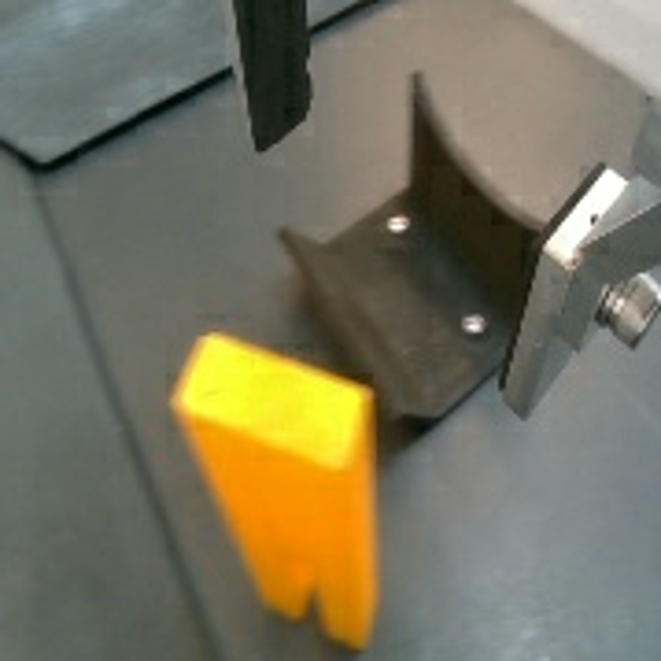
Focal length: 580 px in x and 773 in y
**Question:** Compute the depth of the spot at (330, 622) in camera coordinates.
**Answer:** 264 mm

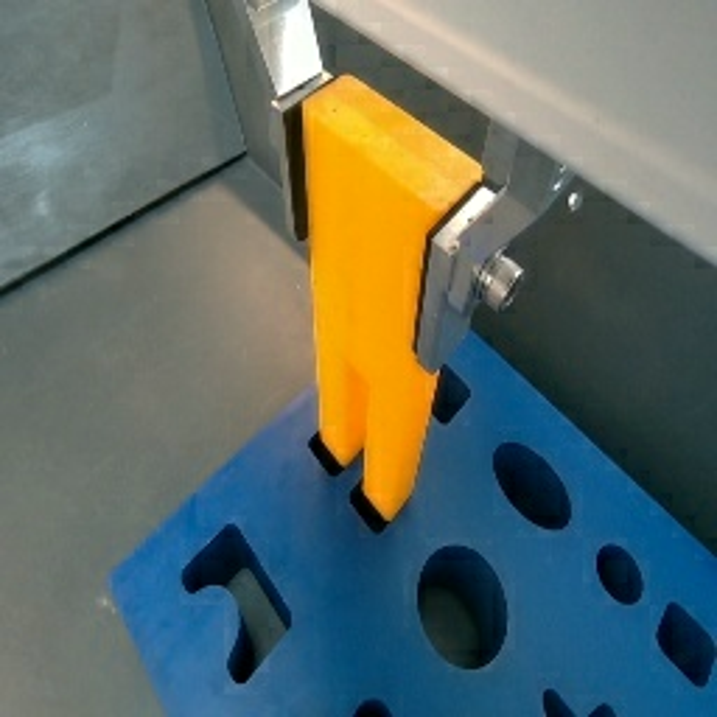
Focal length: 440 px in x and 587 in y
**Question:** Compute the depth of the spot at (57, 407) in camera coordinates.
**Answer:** 304 mm

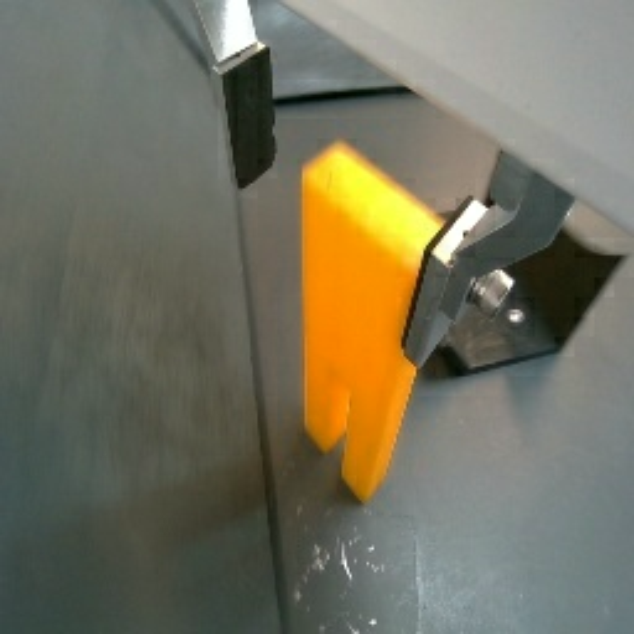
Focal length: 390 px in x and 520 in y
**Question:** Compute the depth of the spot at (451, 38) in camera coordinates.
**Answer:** 68 mm

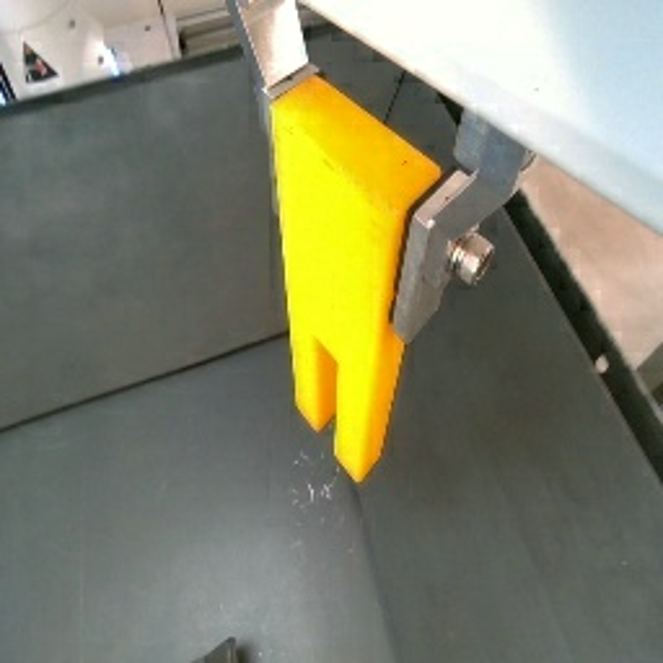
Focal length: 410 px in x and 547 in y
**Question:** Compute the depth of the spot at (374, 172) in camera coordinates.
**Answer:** 116 mm

